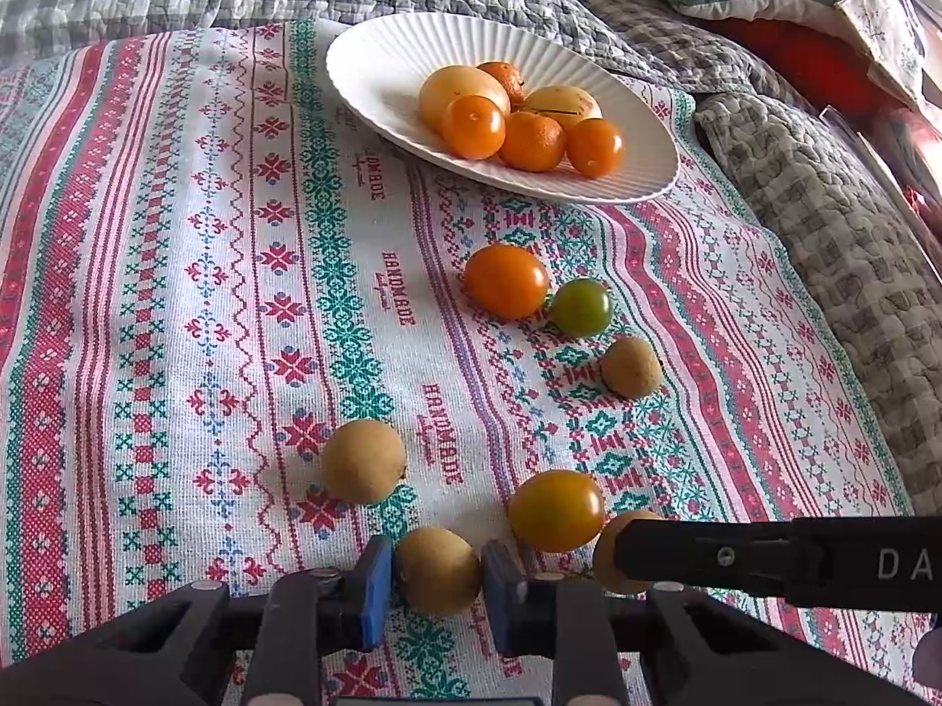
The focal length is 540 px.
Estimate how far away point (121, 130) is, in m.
0.226
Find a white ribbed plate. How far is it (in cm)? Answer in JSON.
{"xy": [378, 47], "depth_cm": 26.7}
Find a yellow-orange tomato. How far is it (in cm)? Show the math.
Location: (558, 510)
Edge pixels: (509, 524), (604, 498)
Span in pixels = sqrt((604 - 509)**2 + (524 - 498)**2) = 98 px
Actual span ~ 3.3 cm
Distance = focal length * actual span / span in pixels = 540 * 3.3 / 98 = 18.2 cm
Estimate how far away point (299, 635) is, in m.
0.080
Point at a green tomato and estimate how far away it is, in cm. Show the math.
Location: (581, 308)
Edge pixels: (547, 308), (613, 308)
Span in pixels = 613 - 547 = 66 px
Actual span ~ 2.9 cm
Distance = focal length * actual span / span in pixels = 540 * 2.9 / 66 = 23.7 cm
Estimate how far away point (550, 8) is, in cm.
34.8
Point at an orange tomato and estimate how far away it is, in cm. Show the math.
Location: (505, 280)
Edge pixels: (463, 272), (547, 293)
Span in pixels = sqrt((547 - 463)**2 + (293 - 272)**2) = 87 px
Actual span ~ 3.6 cm
Distance = focal length * actual span / span in pixels = 540 * 3.6 / 87 = 22.3 cm
